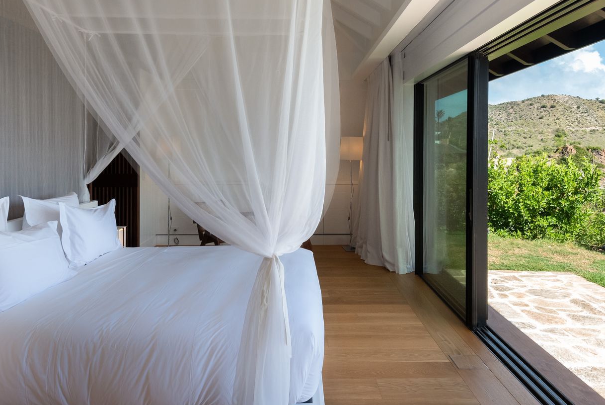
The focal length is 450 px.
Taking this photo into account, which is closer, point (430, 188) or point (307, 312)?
point (307, 312)

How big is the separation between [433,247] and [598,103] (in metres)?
4.39

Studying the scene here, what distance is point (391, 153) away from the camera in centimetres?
492

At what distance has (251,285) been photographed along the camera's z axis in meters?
2.58

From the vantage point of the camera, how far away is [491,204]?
738cm

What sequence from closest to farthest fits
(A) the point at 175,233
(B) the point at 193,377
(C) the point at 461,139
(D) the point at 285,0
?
(D) the point at 285,0 → (B) the point at 193,377 → (C) the point at 461,139 → (A) the point at 175,233

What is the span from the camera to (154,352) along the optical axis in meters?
1.96

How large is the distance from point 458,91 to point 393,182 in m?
1.51

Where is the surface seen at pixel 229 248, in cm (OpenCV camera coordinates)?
(-57, 35, 361)

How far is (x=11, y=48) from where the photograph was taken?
9.33ft

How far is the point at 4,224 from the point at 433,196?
3.58m

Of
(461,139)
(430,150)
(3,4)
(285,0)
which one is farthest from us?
(430,150)

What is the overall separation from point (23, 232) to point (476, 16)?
299cm

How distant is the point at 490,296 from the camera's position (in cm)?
447

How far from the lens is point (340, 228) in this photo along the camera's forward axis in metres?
6.49

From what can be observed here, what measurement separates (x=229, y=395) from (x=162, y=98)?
1.26 meters

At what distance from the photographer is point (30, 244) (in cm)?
249

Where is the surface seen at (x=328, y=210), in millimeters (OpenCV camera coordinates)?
(397, 103, 6636)

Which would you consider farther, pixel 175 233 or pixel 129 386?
pixel 175 233

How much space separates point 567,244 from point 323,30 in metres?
6.56

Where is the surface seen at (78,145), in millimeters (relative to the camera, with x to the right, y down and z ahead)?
(-1819, -475, 3693)

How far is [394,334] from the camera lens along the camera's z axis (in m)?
3.28

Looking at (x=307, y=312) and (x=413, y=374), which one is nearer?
(x=307, y=312)
